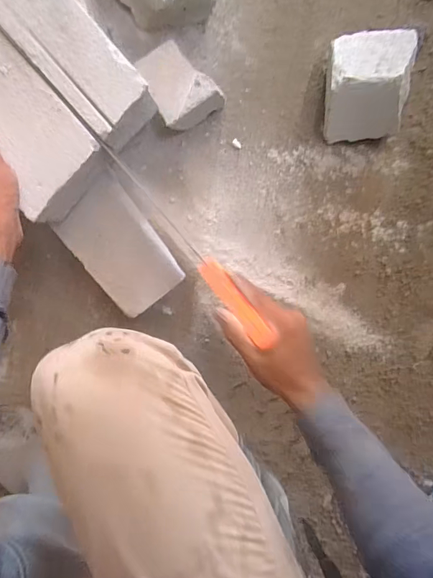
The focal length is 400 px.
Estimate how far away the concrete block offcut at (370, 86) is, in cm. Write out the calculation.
Edge pixels: (372, 30), (371, 139)
True size ~ 15.5 cm
Size in pixels = sqrt((372 - 371)**2 + (139 - 30)**2) = 109 px
Distance = focal length * true size / size in pixels = 400 * 15.5 / 109 = 56.9 cm
